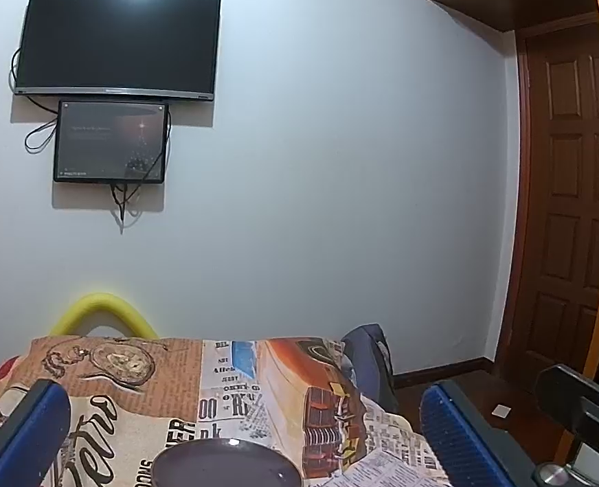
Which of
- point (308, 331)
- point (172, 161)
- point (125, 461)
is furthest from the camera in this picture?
point (308, 331)

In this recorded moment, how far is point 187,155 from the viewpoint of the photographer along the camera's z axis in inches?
59.06

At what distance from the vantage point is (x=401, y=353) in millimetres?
2065

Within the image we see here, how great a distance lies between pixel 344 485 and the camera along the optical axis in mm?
495

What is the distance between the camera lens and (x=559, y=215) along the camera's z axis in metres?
1.924

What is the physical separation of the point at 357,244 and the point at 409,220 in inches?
12.22

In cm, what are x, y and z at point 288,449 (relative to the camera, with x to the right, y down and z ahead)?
(-0.9, 30.1, 56.9)

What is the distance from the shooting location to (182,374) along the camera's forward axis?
759 millimetres

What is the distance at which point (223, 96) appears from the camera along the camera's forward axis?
5.014 feet

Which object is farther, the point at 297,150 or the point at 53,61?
the point at 297,150

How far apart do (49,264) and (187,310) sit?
557 mm

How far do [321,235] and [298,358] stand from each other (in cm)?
96.6

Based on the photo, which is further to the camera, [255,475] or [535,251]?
[535,251]

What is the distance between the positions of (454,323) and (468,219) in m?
0.571

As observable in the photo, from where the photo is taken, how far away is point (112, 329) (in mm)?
1436

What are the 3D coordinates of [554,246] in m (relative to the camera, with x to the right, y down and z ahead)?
(1.363, 0.003, 1.951)

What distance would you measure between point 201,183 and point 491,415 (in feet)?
5.612

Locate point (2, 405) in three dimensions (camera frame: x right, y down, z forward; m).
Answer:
(-0.436, 0.241, 0.480)

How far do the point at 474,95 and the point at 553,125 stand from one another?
472mm

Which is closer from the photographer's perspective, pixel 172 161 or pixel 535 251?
pixel 172 161

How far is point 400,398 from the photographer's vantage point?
1.989 meters

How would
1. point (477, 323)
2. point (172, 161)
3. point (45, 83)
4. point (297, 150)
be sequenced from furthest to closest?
1. point (477, 323)
2. point (297, 150)
3. point (172, 161)
4. point (45, 83)

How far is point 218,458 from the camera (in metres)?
0.528
